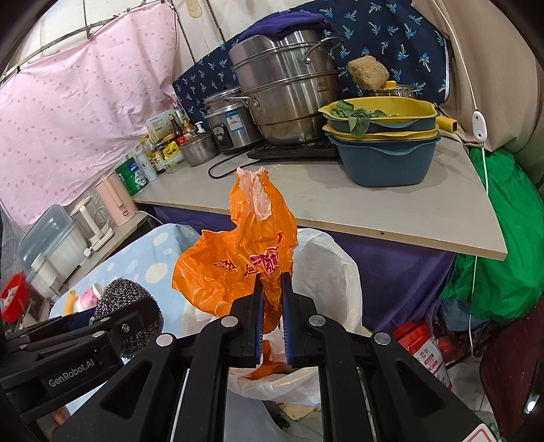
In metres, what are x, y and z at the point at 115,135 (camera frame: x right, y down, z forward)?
(-0.881, -0.518, 0.847)

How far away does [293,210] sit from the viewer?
372mm

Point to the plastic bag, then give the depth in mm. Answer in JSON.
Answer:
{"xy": [238, 258], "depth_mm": 128}

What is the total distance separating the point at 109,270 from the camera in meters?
0.461

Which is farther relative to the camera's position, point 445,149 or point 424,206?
point 445,149

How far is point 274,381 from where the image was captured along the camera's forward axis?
169 millimetres

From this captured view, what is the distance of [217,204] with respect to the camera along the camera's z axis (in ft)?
1.598

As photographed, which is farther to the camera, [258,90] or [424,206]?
[258,90]

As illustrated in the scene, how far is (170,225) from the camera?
0.566 m

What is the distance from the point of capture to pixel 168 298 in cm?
34.6

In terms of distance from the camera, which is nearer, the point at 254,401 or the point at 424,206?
the point at 254,401

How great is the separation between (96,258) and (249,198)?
0.911m

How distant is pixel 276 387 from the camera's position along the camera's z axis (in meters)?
0.161

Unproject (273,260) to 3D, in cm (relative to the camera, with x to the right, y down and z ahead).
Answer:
(0.0, 2.0, 12.8)

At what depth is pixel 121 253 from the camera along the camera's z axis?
0.523 m

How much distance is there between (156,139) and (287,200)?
3.588 ft

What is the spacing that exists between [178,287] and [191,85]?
1.292m

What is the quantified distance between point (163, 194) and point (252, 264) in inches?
29.42
